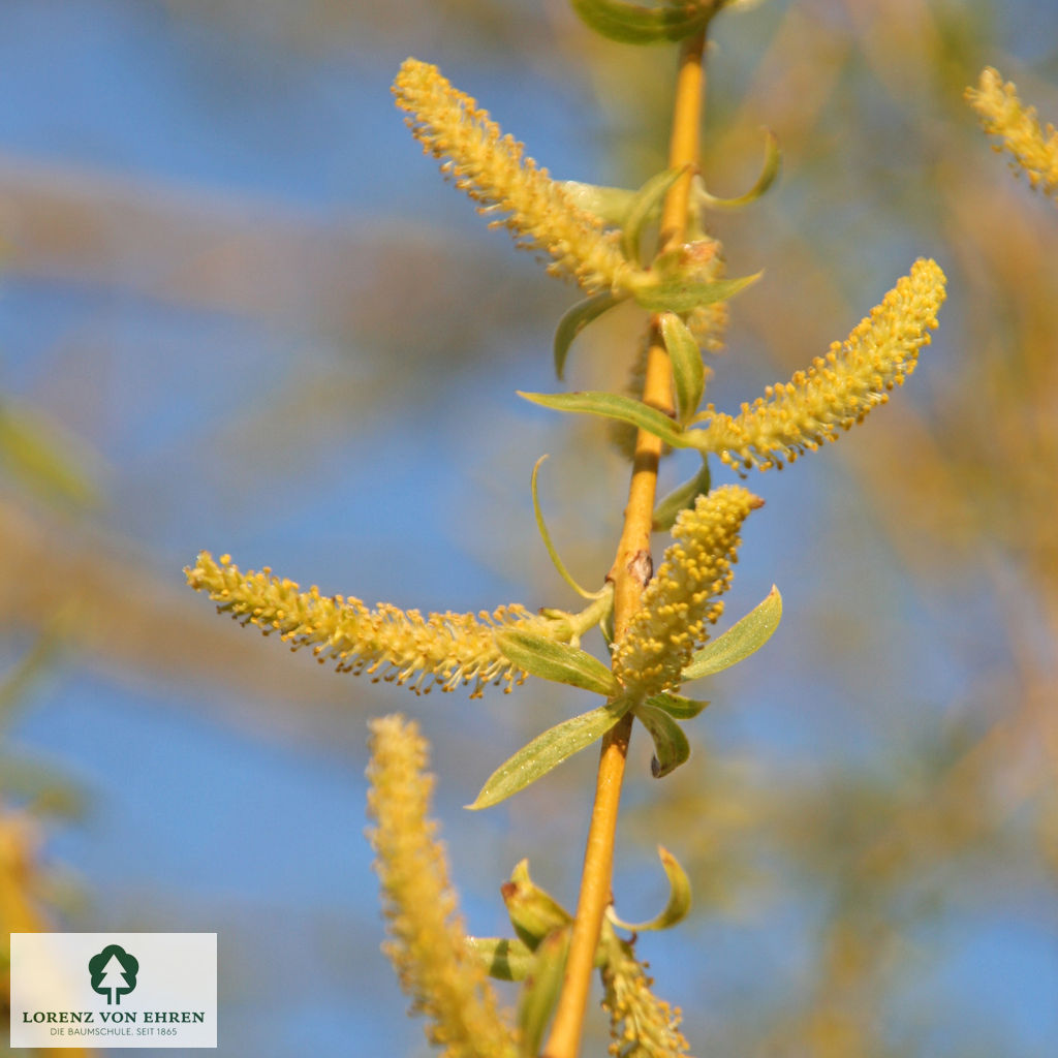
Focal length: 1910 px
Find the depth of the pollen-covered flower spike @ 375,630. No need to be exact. Somewhere near 8 inches.
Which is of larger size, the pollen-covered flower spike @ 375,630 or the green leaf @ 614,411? the pollen-covered flower spike
